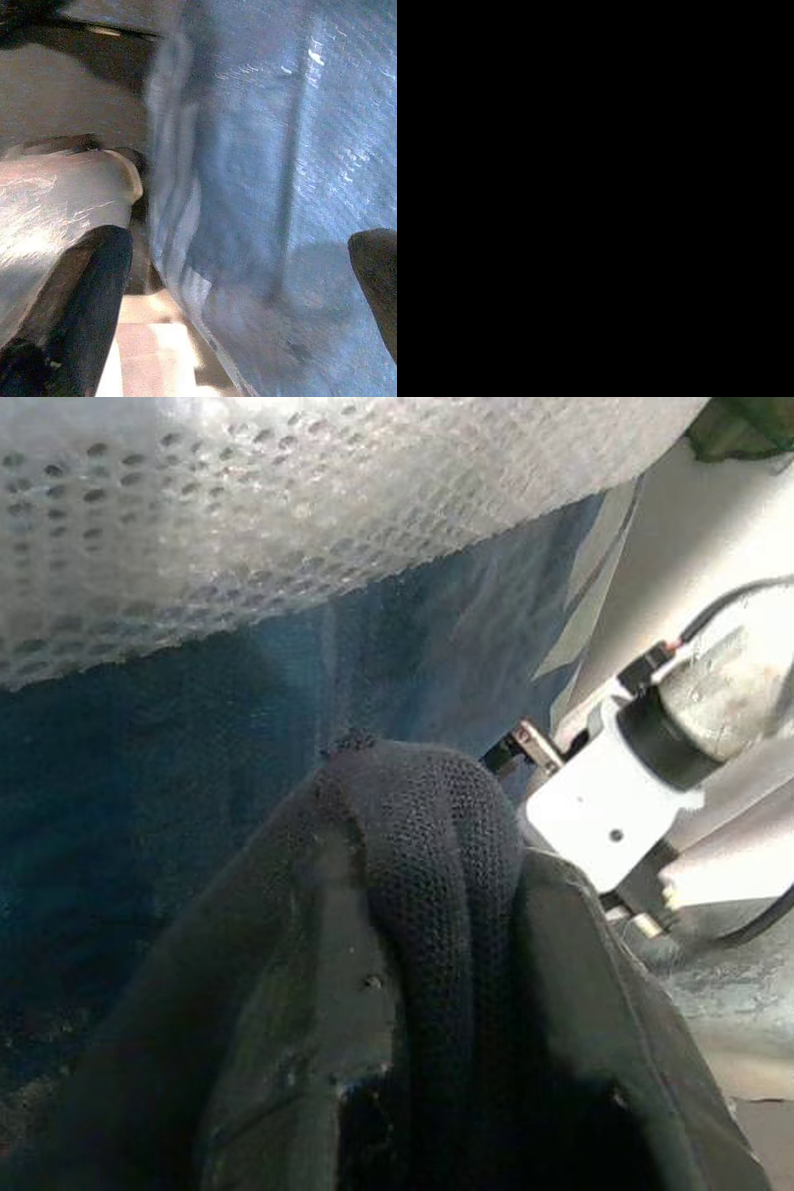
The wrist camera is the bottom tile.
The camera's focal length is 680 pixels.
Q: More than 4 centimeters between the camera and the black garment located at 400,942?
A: yes
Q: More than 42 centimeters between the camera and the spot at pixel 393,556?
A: no
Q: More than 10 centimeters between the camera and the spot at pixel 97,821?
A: yes
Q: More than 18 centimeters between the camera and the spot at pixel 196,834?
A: yes
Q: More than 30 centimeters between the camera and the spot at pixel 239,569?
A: no
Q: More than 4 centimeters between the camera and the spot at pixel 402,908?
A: yes
